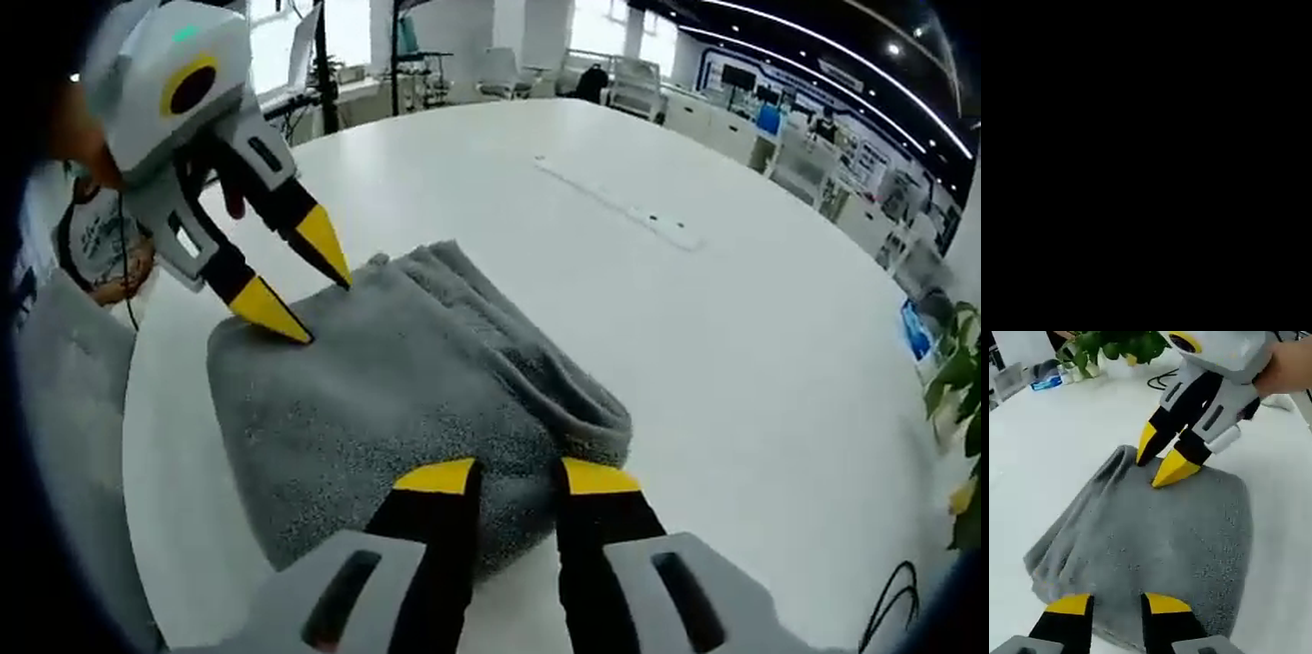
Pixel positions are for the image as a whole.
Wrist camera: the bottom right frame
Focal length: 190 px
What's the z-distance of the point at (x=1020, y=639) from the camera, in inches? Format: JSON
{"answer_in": 1.6}
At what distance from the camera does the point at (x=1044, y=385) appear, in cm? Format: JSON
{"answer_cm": 58.6}
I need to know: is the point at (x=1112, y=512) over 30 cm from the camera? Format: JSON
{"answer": false}
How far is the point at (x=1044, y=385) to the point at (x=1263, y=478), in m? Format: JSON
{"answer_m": 0.799}
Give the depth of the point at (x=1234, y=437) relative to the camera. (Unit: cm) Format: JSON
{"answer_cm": 14.4}
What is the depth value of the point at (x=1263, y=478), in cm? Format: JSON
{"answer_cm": 23.6}
